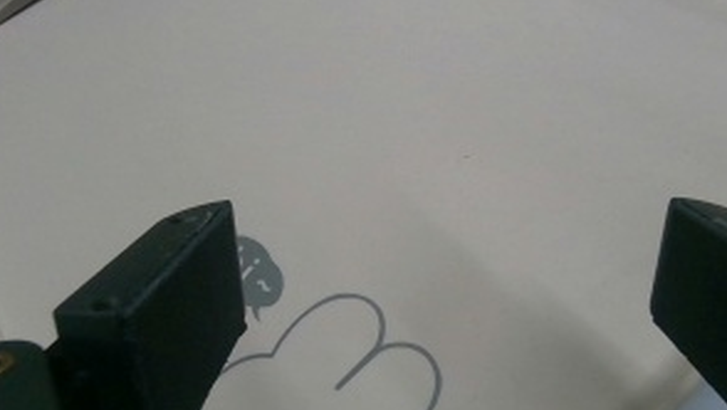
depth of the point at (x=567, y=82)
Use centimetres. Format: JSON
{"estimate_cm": 17.1}
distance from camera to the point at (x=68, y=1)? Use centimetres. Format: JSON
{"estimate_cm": 30.9}
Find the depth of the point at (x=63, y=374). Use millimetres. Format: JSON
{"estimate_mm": 71}
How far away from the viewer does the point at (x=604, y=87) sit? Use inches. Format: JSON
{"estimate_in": 6.5}
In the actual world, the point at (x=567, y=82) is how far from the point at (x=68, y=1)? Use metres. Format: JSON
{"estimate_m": 0.271}
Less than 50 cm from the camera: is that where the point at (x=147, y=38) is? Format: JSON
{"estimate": true}
